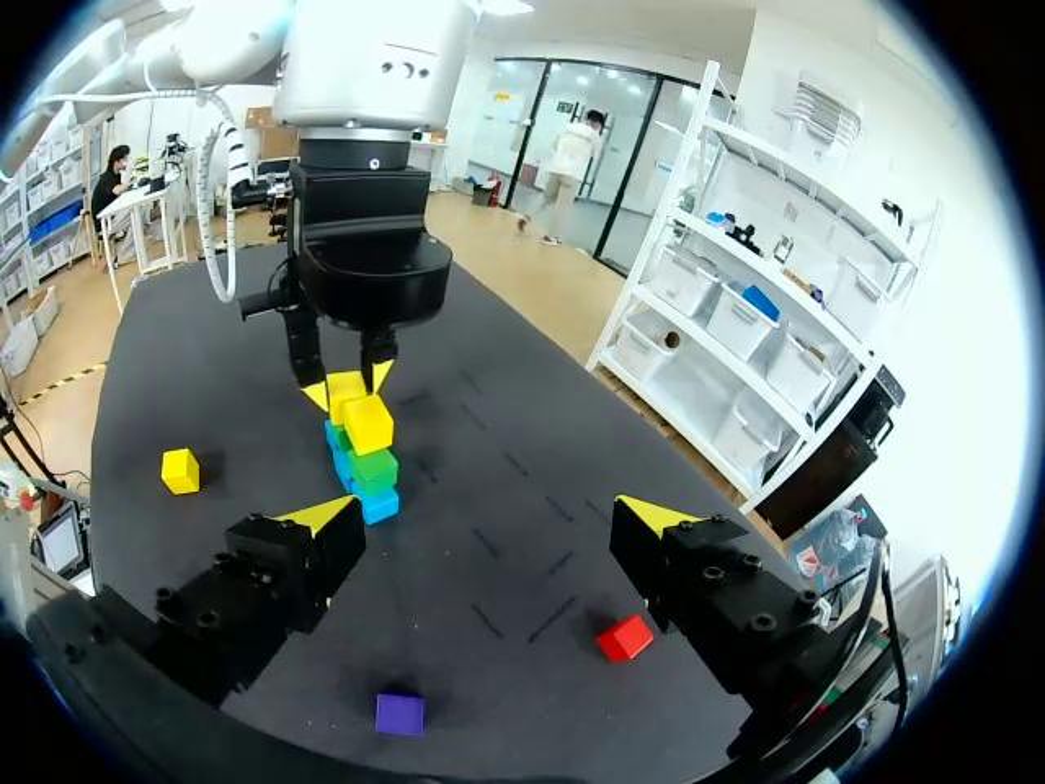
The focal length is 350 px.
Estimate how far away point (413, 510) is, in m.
0.28
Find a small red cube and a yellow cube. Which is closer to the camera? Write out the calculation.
Small red cube: at (626, 641), depth ~ 20.2 cm
Yellow cube: at (368, 420), depth ~ 23.6 cm
Comparison: 20.2 < 23.6
Answer: small red cube
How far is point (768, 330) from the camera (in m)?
1.05
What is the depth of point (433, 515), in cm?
28.6
